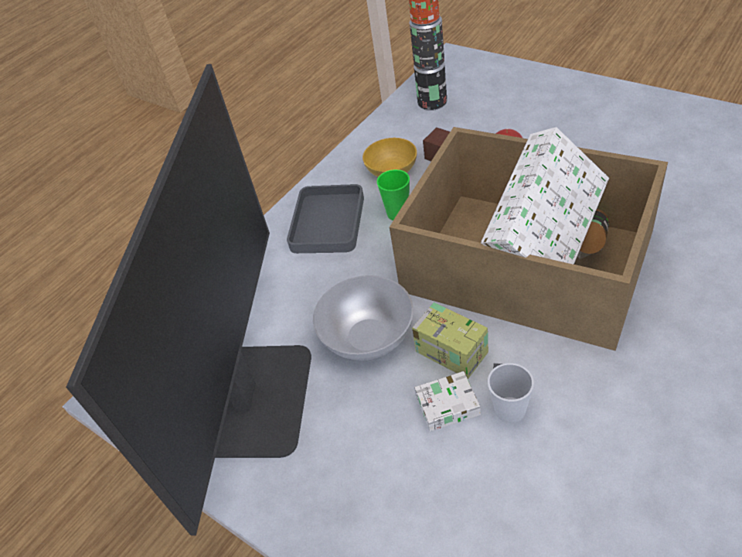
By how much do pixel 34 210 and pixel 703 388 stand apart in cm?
248.5

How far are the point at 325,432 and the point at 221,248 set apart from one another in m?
0.34

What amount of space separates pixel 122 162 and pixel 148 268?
2.21 m

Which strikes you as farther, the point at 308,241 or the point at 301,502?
the point at 308,241

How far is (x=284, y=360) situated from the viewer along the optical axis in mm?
1217

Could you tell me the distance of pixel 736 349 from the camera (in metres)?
1.11

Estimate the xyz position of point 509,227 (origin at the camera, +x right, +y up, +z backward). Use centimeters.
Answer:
(21.8, 8.1, -107.3)

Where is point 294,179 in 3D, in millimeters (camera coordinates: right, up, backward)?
(-288, 375, -2577)

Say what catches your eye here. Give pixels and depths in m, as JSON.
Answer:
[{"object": "bowl", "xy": [363, 317], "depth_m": 1.264}]

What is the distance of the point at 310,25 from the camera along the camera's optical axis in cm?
339.3

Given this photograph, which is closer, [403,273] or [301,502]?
[301,502]

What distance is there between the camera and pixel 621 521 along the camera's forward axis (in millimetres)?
955

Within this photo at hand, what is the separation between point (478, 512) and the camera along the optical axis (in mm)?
992

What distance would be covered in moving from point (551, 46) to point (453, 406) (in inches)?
91.22

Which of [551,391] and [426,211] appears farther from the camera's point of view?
[426,211]

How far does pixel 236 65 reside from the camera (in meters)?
3.23

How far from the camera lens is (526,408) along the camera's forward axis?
3.530 ft

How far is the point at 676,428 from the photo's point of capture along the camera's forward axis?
103.6 centimetres
